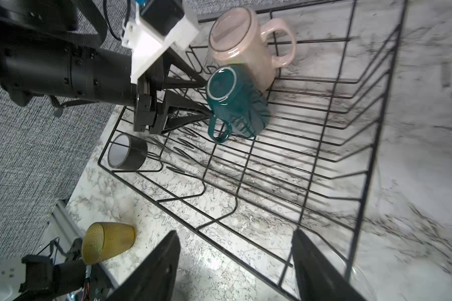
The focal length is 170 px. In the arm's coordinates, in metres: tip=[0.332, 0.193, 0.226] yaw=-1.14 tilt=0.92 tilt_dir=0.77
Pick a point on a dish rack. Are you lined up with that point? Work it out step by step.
Dish rack: pixel (282, 181)
Going straight down, the gripper lands at: (288, 228)
Offset right in the picture ≈ 0.002 m
Offset up in the picture ≈ 0.066 m
Picture right, in the arm's axes = (cos(yaw), sin(yaw)) = (cos(-1.14), sin(-1.14)) = (0.418, -0.909)
Picture up, in the arm's axes = (-sin(yaw), cos(yaw)) = (0.909, 0.418)
Move = offset right × picture right + offset up × picture up = 0.002 × (0.418, -0.909) + 0.066 × (0.909, 0.418) = (0.061, 0.026) m
Target = tip + move = (0.332, 0.193) + (0.061, 0.026) = (0.393, 0.219) m
Length of the move = √(0.061² + 0.026²) = 0.066 m
Lined up (within 0.02 m)? 0.066 ≥ 0.02, so no
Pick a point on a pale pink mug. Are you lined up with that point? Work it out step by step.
Pale pink mug: pixel (238, 45)
Going straight down, the gripper lands at: (288, 228)
Offset right in the picture ≈ -0.026 m
Offset up in the picture ≈ 0.234 m
Picture right, in the arm's axes = (cos(yaw), sin(yaw)) = (cos(-1.14), sin(-1.14)) = (0.418, -0.909)
Picture up, in the arm's axes = (-sin(yaw), cos(yaw)) = (0.909, 0.418)
Move = offset right × picture right + offset up × picture up = -0.026 × (0.418, -0.909) + 0.234 × (0.909, 0.418) = (0.202, 0.121) m
Target = tip + move = (0.332, 0.193) + (0.202, 0.121) = (0.534, 0.314) m
Length of the move = √(0.202² + 0.121²) = 0.235 m
Lined up (within 0.02 m)? 0.235 ≥ 0.02, so no
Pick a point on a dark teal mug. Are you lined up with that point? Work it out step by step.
Dark teal mug: pixel (238, 103)
Going straight down, the gripper lands at: (288, 228)
Offset right in the picture ≈ -0.027 m
Offset up in the picture ≈ 0.141 m
Picture right, in the arm's axes = (cos(yaw), sin(yaw)) = (cos(-1.14), sin(-1.14)) = (0.418, -0.909)
Picture up, in the arm's axes = (-sin(yaw), cos(yaw)) = (0.909, 0.418)
Move = offset right × picture right + offset up × picture up = -0.027 × (0.418, -0.909) + 0.141 × (0.909, 0.418) = (0.117, 0.083) m
Target = tip + move = (0.332, 0.193) + (0.117, 0.083) = (0.449, 0.276) m
Length of the move = √(0.117² + 0.083²) = 0.143 m
Lined up (within 0.02 m)? 0.143 ≥ 0.02, so no
